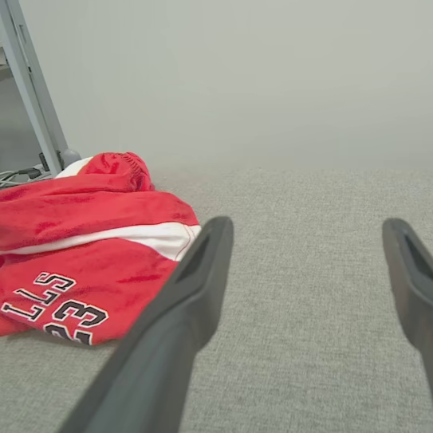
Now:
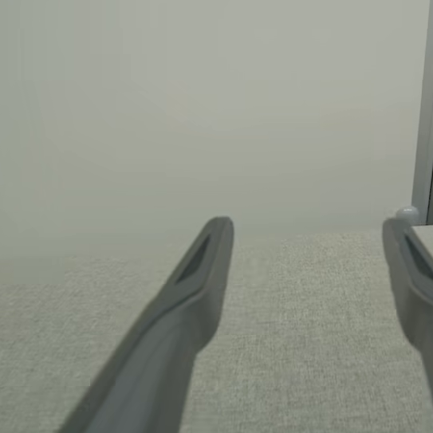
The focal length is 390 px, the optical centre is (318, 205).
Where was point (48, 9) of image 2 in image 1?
out of view
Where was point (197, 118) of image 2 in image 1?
[355, 73]
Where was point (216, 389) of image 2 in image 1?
[416, 229]
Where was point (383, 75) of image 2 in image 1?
out of view
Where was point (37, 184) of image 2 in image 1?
[226, 120]
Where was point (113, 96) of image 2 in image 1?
[293, 53]
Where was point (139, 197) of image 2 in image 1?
[299, 136]
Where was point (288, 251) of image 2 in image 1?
out of view
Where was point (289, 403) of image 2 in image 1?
out of view
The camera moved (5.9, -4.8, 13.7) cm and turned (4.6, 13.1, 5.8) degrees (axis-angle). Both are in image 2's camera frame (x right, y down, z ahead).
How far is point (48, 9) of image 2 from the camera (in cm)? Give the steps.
Same point in image 1: out of view, so can't triangulate
Depth by eye ≈ 47.4 cm
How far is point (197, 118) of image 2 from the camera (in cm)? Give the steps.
Same point in image 1: (355, 73)
Lens distortion: small
With the camera's turn undone = (355, 73) rotated by (-4.6, -13.1, -5.8) degrees = (254, 108)
Shift in x = 254 − 197 = 57 px
Pixels from centre = 254 − 318 = -64 px
Depth = (focal length × move right − pixels from centre × move ahead) ÷ shift = (390 × 5.9 − (-64) × 13.7) ÷ 57 = (2301 − (-876.8)) ÷ 57 = 3177.8 ÷ 57 = 55.8 cm
